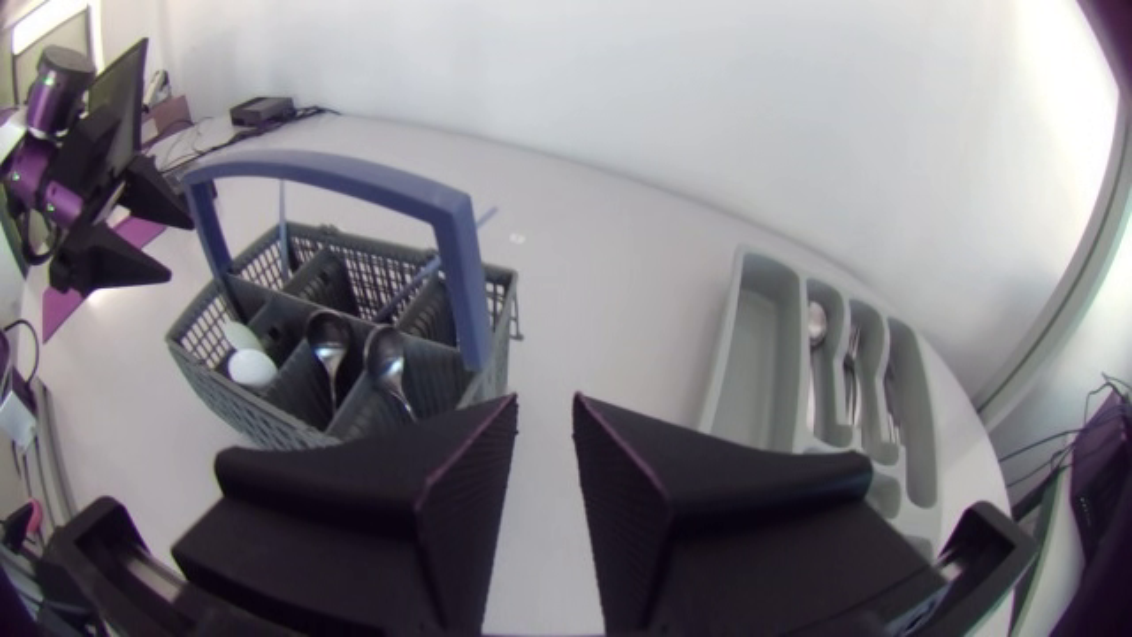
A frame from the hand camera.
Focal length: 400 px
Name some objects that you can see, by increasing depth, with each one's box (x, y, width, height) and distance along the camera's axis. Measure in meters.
gray cutlery tray: [699, 249, 244, 307], 0.349 m
metal spoon: [807, 301, 21, 131], 0.402 m

